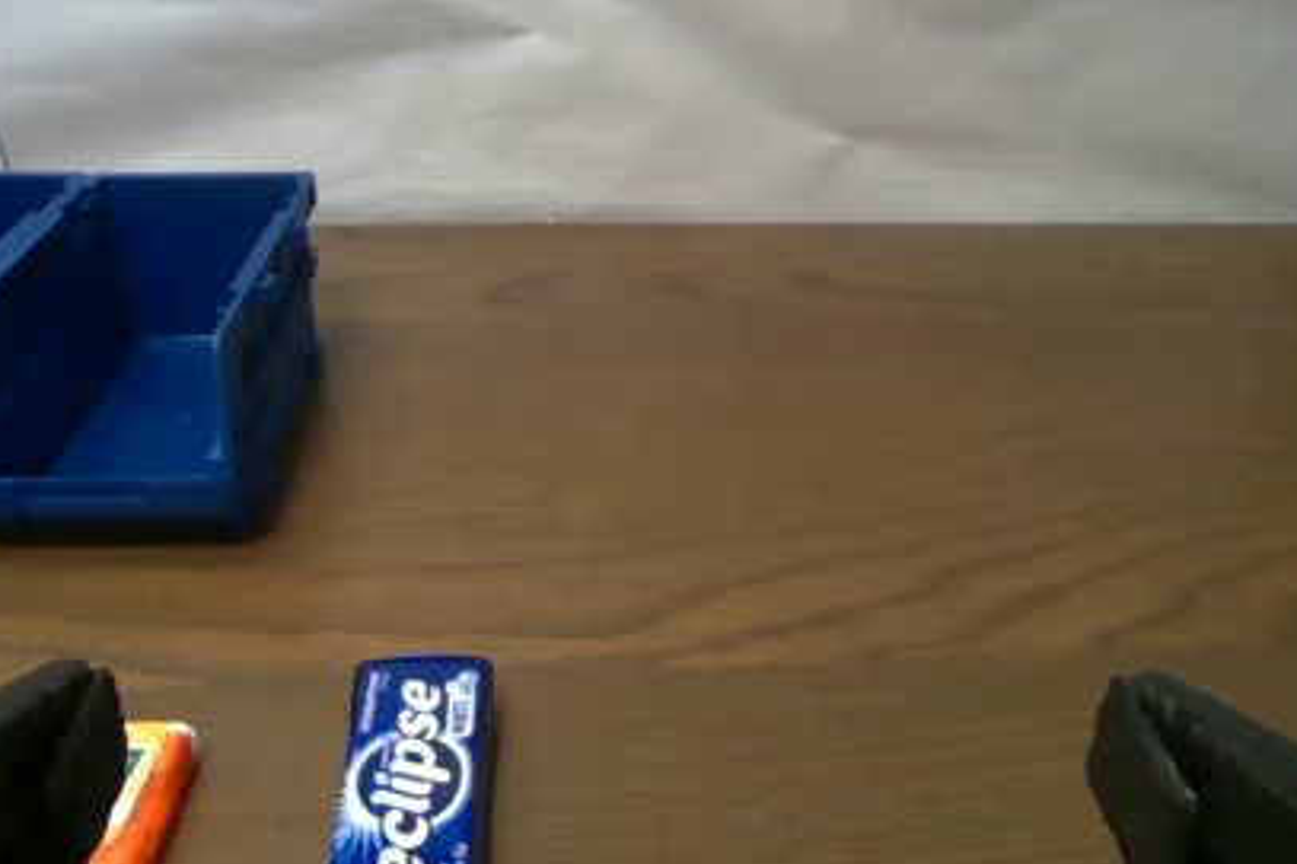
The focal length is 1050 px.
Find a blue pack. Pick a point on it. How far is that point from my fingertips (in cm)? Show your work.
Where the fingertips would meet: at (622, 672), depth: about 9.9 cm
Blue pack: at (415, 769), depth: about 26.2 cm
Ahead = object depth - fingertip depth = 26.2 - 9.9 = 16.3 cm
Right of the fingertips: about -5.1 cm
Down from the fingertips: about 7.5 cm
Straight-line distance = sqrt(ahead^2 + right^2 + down^2) = sqrt(16.3^2 + (-5.1)^2 + 7.5^2) = 18.7 cm
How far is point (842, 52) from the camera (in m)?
0.580
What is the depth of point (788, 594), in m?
0.355
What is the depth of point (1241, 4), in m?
0.585
